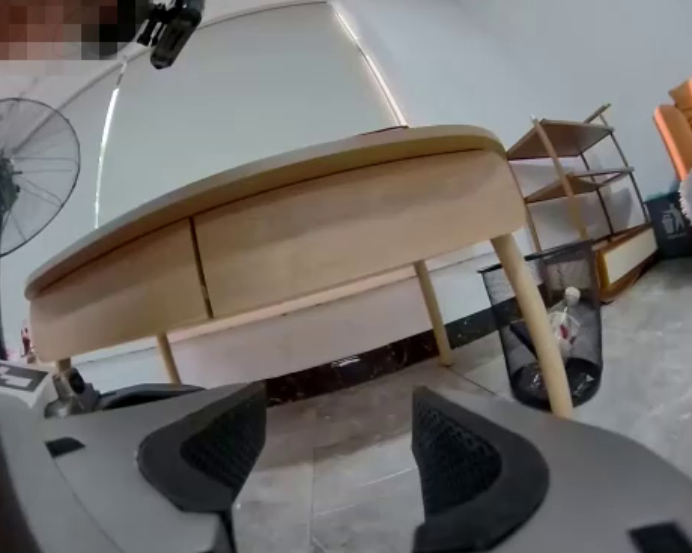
Comparing the spot at pixel (318, 341) with the spot at pixel (236, 178), the nearer to the camera is the spot at pixel (236, 178).
Comparing the spot at pixel (405, 101) with the spot at pixel (280, 170), the nearer to the camera is the spot at pixel (280, 170).
Comparing the spot at pixel (509, 256) with the spot at pixel (447, 129), the nearer to the camera is the spot at pixel (447, 129).
Straight-line distance, the spot at pixel (405, 101) to the spot at pixel (236, 178): 1.122 m.
The distance from the spot at pixel (447, 129) to the spot at pixel (297, 466) is 0.574 m.
The spot at pixel (297, 466) has a depth from the camera of 0.345 m.
The 3D distance between the spot at pixel (509, 256) and the spot at pixel (280, 170) comes to 0.299 m.
